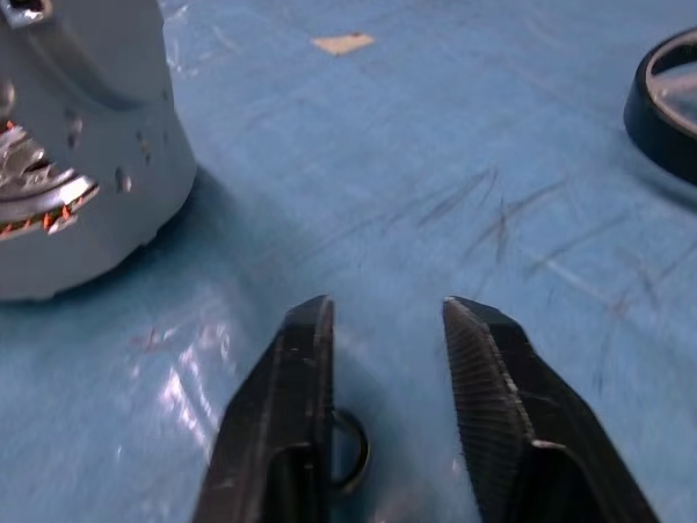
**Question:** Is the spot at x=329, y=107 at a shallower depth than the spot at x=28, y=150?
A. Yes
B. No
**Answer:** B

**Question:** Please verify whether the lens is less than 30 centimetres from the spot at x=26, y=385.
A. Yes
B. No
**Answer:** A

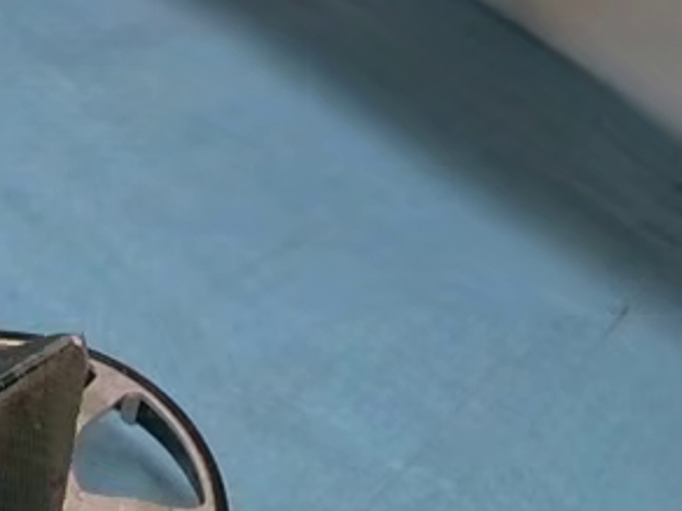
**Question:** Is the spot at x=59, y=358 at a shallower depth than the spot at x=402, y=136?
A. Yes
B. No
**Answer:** A

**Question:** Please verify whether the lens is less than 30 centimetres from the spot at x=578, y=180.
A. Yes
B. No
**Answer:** B

